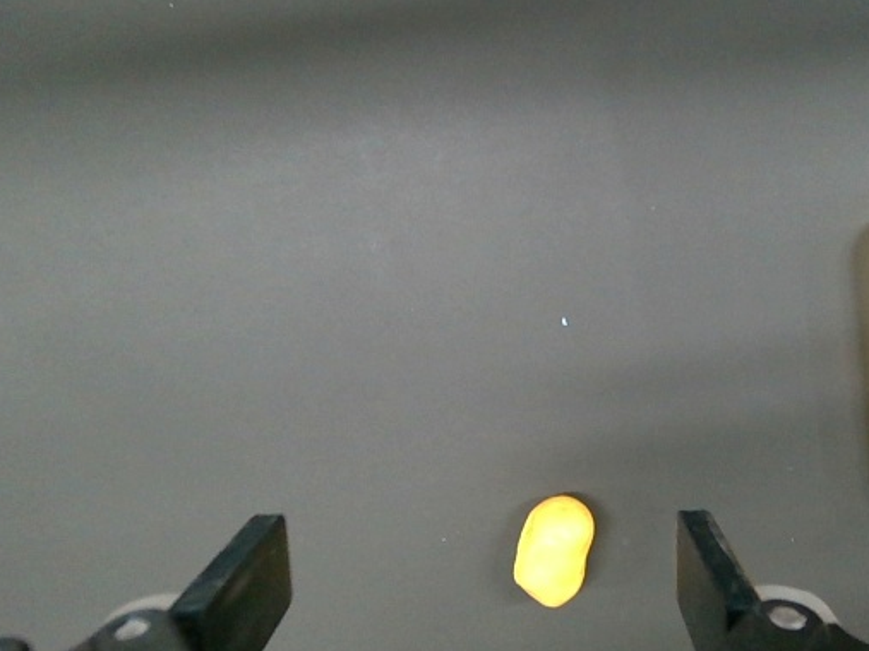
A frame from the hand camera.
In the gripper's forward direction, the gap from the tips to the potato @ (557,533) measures 368 mm.
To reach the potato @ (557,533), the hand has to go right.
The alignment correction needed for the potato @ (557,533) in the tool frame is 35 mm to the right and 158 mm down.
